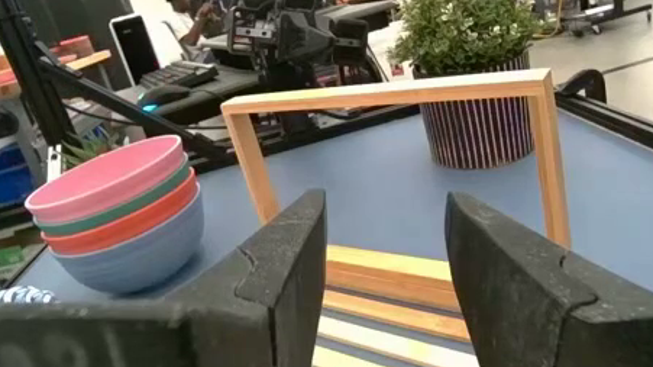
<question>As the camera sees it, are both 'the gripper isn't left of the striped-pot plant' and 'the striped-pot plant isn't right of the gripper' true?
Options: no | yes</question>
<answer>no</answer>
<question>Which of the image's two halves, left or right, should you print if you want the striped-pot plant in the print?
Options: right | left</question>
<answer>right</answer>
